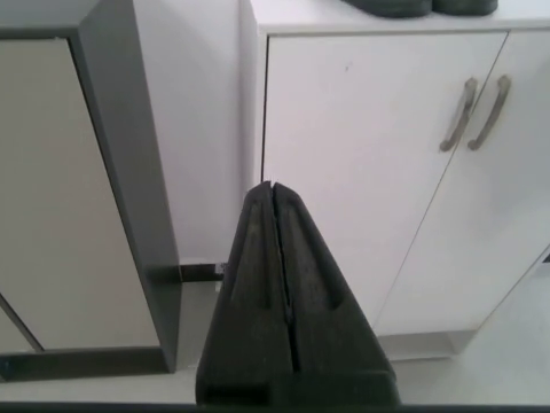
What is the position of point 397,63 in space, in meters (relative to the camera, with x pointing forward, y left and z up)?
(0.363, -0.114, 0.134)

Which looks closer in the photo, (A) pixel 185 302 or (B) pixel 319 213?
(B) pixel 319 213

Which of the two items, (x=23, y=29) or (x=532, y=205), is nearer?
(x=23, y=29)

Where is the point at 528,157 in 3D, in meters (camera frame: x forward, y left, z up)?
(0.461, -0.295, 0.057)

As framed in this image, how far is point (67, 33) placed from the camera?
312mm

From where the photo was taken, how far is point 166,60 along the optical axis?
579mm

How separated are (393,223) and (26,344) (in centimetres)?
65.3

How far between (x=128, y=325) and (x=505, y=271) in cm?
63.4

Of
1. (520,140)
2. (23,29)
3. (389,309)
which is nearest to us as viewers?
(23,29)

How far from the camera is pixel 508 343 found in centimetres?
84.1

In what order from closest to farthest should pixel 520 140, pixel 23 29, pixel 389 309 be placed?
pixel 23 29, pixel 520 140, pixel 389 309

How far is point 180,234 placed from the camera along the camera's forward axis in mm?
849

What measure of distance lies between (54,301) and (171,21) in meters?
0.464

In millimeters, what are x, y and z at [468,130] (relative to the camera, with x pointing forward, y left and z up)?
(421, -207, 82)

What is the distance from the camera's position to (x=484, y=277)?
0.643 meters

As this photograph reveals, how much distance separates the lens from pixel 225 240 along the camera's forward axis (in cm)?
87.8

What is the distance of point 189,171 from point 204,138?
8.4cm

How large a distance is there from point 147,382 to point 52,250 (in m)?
0.381

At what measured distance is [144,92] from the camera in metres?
0.576

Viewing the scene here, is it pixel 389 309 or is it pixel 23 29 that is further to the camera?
pixel 389 309

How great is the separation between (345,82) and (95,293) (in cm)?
46.2

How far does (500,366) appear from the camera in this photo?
31.65 inches

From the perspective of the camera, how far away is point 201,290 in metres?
0.879
